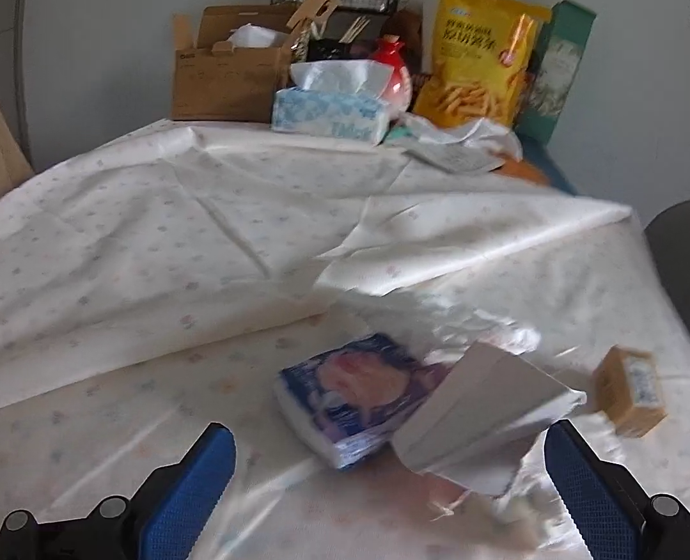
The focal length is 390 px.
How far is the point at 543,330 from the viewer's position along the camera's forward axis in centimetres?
23.5

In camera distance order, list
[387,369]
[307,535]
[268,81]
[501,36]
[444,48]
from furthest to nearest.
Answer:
1. [444,48]
2. [501,36]
3. [268,81]
4. [387,369]
5. [307,535]

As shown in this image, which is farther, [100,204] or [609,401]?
[100,204]

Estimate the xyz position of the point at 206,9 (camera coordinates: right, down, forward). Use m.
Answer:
(-0.230, -0.431, 0.488)

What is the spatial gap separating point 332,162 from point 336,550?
1.232ft

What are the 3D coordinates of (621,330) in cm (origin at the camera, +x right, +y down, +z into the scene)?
(21.3, 3.6, 25.0)

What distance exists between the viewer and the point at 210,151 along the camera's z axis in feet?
1.33

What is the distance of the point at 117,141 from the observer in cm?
42.7

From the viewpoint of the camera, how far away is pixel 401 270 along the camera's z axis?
24.8cm

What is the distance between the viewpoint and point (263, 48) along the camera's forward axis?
46.5 centimetres

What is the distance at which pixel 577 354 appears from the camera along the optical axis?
22.1cm

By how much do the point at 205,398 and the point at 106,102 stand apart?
1334mm

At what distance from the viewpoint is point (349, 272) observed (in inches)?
9.41

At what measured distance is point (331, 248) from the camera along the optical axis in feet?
0.91

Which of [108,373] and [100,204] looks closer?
[108,373]

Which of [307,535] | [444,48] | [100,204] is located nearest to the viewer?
[307,535]

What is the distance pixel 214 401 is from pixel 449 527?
0.12m

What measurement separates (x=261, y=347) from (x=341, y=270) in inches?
2.81

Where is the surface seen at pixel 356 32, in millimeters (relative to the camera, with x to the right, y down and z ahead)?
(10, -511, 697)

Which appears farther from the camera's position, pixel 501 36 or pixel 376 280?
pixel 501 36

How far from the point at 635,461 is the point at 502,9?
0.72 m

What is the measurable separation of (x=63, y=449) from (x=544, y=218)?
39.7 cm

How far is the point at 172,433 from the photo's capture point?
150 millimetres
